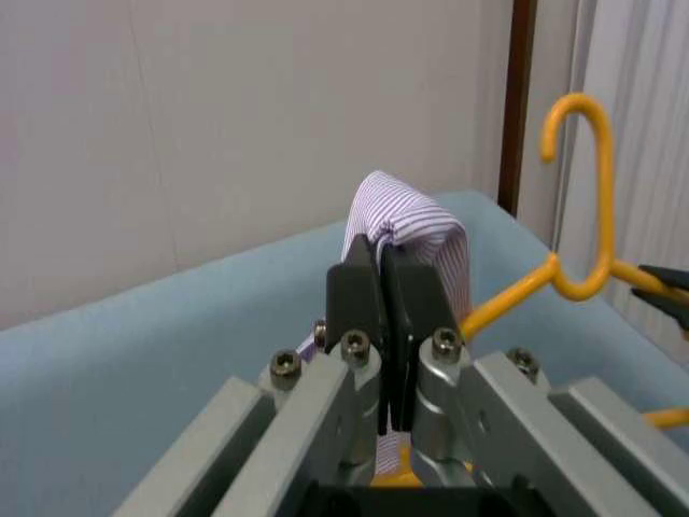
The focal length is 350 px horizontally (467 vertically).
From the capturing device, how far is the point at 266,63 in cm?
57.4

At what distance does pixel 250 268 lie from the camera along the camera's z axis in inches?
22.10

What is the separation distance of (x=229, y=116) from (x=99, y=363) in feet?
1.092

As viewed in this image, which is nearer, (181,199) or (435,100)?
(181,199)

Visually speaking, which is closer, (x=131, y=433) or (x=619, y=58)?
(x=131, y=433)

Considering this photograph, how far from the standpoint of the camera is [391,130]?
0.745 metres

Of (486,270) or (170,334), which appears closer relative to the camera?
(170,334)

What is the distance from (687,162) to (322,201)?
0.883 metres

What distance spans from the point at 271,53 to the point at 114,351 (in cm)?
41.7

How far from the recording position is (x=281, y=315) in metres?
0.572

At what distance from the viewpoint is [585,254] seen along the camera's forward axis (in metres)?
1.074

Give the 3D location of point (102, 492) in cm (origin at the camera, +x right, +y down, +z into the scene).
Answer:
(-34.7, 25.2, 50.0)

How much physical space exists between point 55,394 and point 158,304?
0.151 m

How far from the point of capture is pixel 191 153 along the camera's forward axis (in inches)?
21.46

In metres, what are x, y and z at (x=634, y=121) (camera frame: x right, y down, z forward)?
(0.761, -0.272, 0.897)

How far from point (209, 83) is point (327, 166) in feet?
0.790

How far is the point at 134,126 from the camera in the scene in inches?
19.60

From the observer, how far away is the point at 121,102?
0.486 m

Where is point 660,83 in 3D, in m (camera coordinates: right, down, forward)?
(0.772, -0.322, 0.838)

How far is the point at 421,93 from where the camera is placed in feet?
2.506

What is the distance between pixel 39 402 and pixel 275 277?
33.3cm
